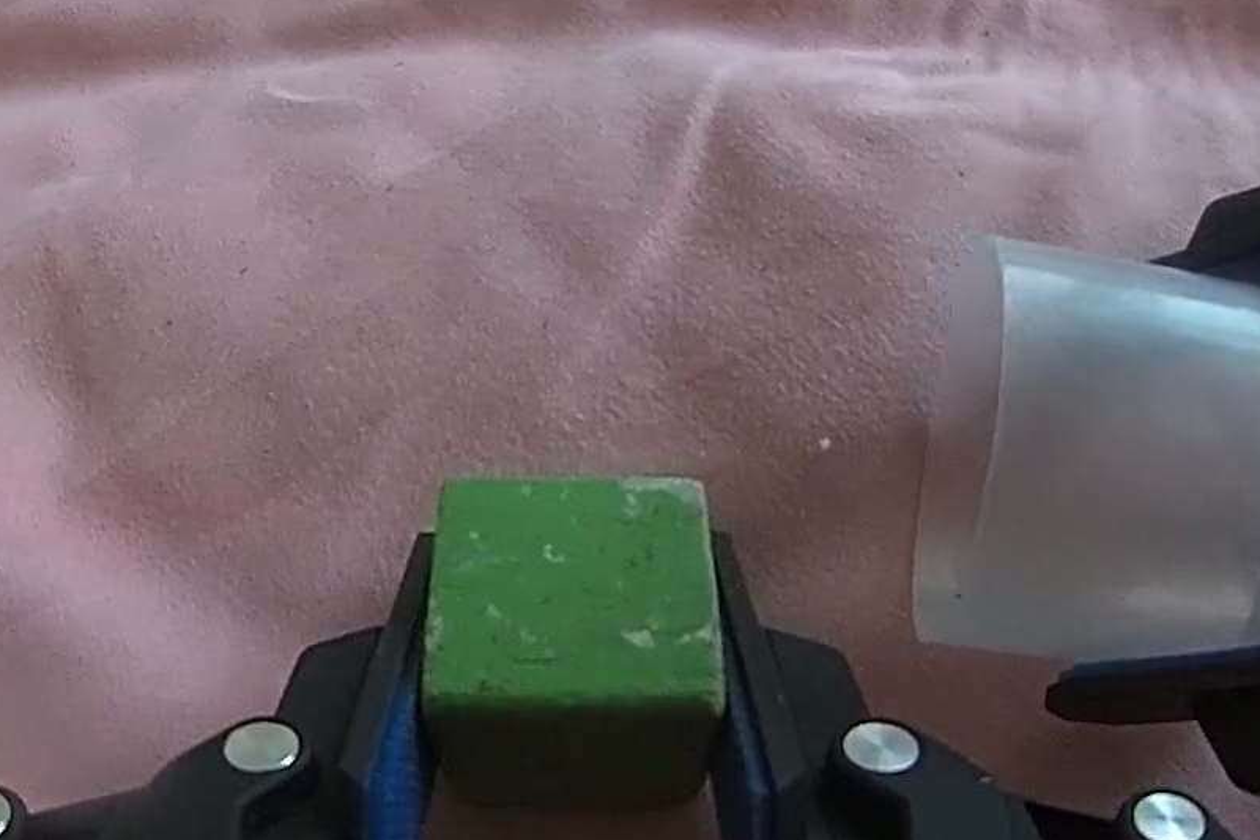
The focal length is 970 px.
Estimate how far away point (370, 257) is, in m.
0.146
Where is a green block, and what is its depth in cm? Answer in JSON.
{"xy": [574, 673], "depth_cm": 8.8}
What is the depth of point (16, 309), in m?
0.148
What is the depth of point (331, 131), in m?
0.164
